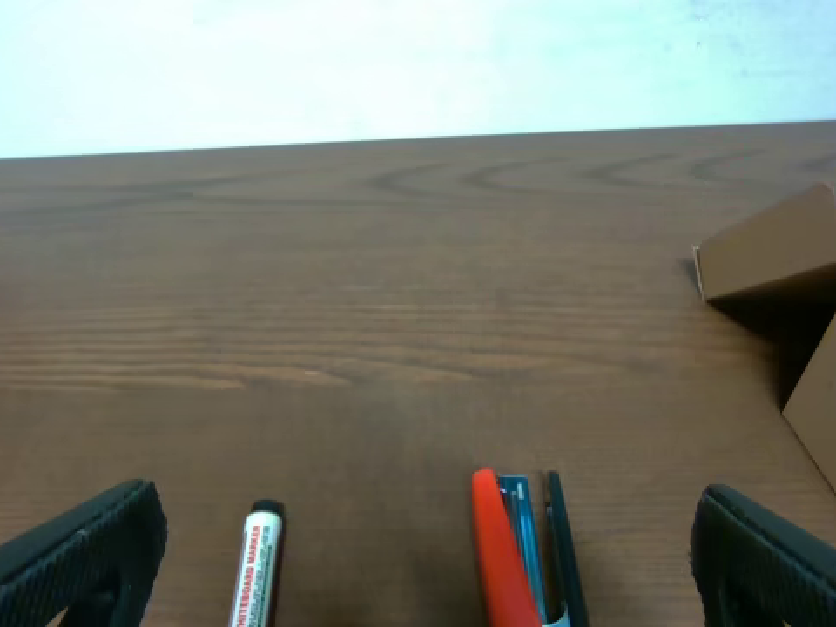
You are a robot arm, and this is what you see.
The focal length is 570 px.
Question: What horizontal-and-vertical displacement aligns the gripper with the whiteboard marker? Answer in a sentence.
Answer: The alignment correction needed for the whiteboard marker in the tool frame is 66 mm left and 122 mm down.

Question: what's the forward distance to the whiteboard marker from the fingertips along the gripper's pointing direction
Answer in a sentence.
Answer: The forward offset of the whiteboard marker from the gripper's fingertips along the gripper's pointing direction is 94 mm.

